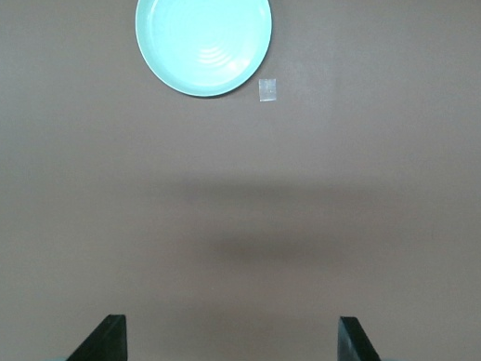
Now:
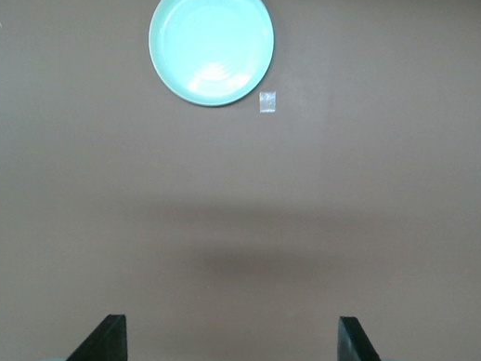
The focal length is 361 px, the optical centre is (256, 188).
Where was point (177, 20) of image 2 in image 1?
[166, 3]
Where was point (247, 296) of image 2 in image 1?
[253, 297]
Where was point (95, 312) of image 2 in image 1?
[97, 315]
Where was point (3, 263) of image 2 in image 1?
[1, 268]
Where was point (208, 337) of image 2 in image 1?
[214, 339]
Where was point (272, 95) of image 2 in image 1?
[272, 82]
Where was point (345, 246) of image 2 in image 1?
[357, 242]
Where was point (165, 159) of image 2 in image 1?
[161, 156]
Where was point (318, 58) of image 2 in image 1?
[322, 38]
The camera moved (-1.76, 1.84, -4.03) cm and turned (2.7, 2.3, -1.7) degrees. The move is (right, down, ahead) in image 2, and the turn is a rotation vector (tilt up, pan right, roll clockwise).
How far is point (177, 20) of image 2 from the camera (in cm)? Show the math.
Same point in image 1: (166, 3)
Lens distortion: small
Corrected for the turn = (166, 3) rotated by (-2.7, -2.3, 1.7) degrees = (158, 19)
Shift in x = 158 - 177 = -19 px
Pixels from centre = 158 - 256 = -98 px
Depth = (focal length * move right - pixels from centre * move ahead) / shift = (361 * (-1.76) - (-98) * (-4.03)) / (-19) = (-635.36 - 394.94) / (-19) = -1030.3 / (-19) = 54.2 cm
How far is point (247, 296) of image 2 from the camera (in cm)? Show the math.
Same point in image 1: (253, 297)
Lens distortion: small
Corrected for the turn = (253, 297) rotated by (-2.7, -2.3, 1.7) degrees = (235, 316)
Shift in y = 316 - 296 = 20 px
Pixels from centre = 316 - 188 = 128 px
Depth = (focal length * move down - pixels from centre * move ahead) / shift = (361 * 1.84 - 128 * (-4.03)) / 20 = (664.24 - (-515.84)) / 20 = 1180.08 / 20 = 59.0 cm
